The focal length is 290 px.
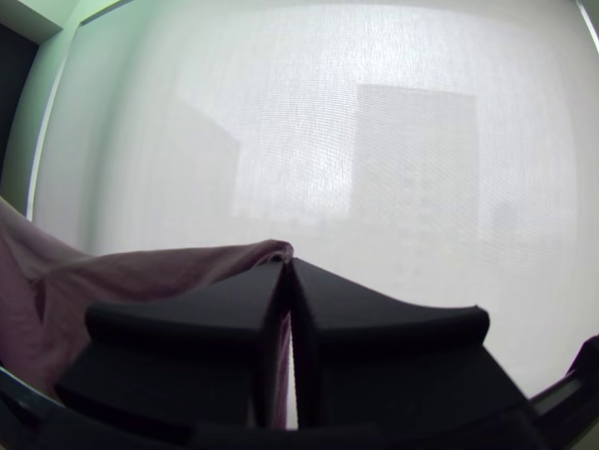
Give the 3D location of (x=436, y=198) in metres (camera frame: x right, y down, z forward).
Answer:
(0.234, -0.040, 0.448)

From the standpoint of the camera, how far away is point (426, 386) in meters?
0.035

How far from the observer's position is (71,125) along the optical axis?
68.6 centimetres

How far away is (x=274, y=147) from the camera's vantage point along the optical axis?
1.694 feet

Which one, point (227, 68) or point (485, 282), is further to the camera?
point (227, 68)

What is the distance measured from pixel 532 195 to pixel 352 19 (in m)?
0.510

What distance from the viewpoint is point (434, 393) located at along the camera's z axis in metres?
0.033

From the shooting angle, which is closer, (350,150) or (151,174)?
(350,150)

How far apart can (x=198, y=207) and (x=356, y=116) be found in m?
0.354

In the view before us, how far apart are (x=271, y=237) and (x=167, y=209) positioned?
245 mm

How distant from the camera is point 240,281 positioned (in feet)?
0.241

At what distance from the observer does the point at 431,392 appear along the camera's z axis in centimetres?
3.3

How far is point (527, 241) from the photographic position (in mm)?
401

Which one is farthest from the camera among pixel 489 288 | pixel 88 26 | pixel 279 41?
pixel 88 26

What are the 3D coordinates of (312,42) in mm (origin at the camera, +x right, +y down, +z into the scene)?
(30, -373, 504)

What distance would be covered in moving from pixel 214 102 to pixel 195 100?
0.180 feet

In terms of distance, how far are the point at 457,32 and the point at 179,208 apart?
2.321 feet

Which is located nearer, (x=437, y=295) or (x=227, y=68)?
(x=437, y=295)

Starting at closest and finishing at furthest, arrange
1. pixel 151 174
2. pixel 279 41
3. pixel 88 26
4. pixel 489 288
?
pixel 489 288
pixel 279 41
pixel 151 174
pixel 88 26

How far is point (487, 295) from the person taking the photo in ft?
1.373

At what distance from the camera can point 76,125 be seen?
677 millimetres

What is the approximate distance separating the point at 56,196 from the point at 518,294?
124.9 centimetres

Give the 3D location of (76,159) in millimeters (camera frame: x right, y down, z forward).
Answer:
(-689, -179, 666)
